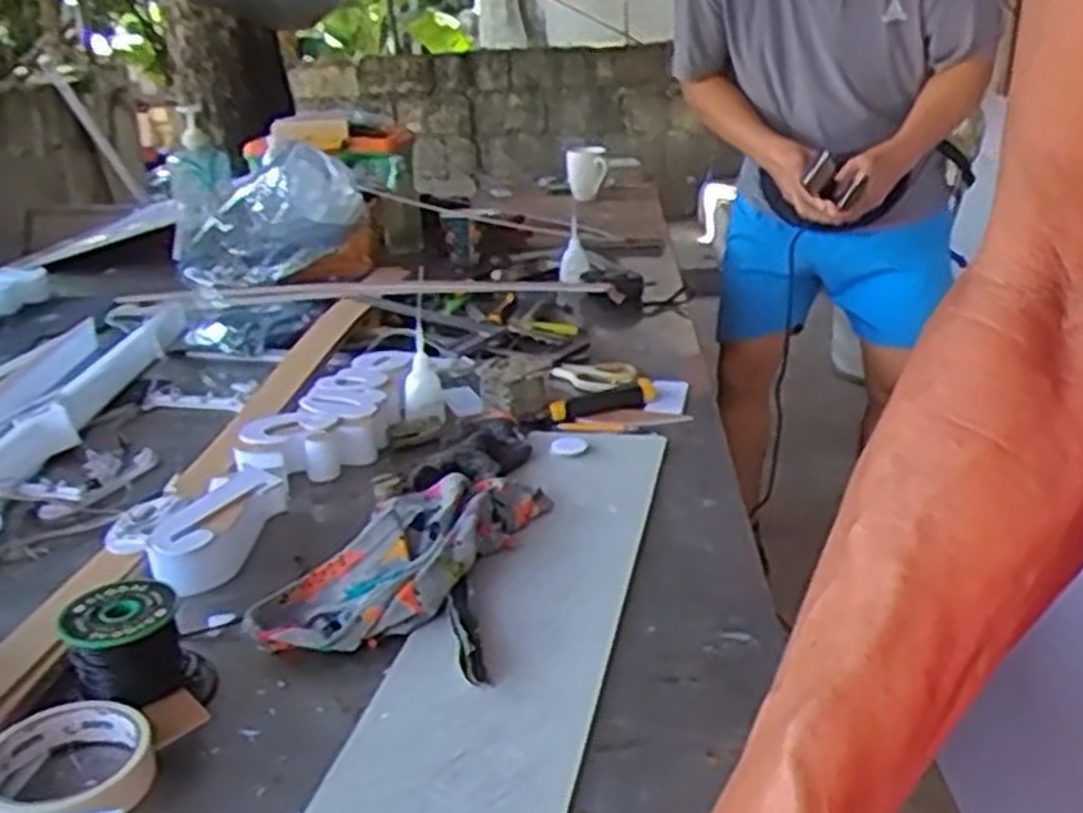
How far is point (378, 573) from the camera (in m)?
0.724
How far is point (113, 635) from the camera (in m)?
0.586
